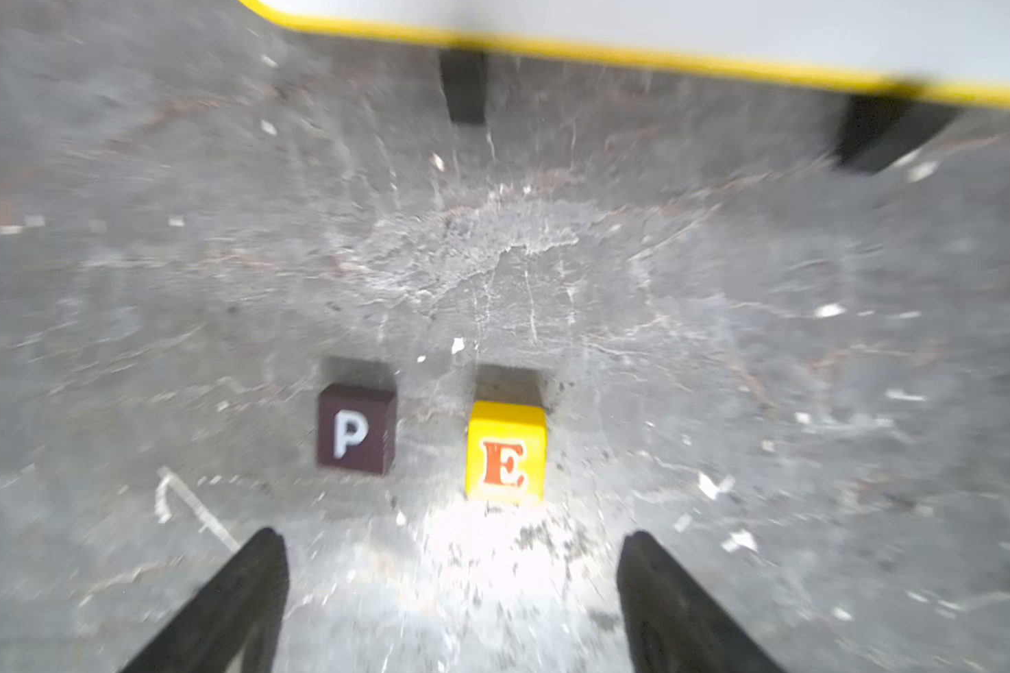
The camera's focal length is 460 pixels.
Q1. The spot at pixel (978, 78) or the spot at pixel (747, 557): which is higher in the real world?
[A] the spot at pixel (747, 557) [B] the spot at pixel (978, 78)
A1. B

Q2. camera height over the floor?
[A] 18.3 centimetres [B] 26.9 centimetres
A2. A

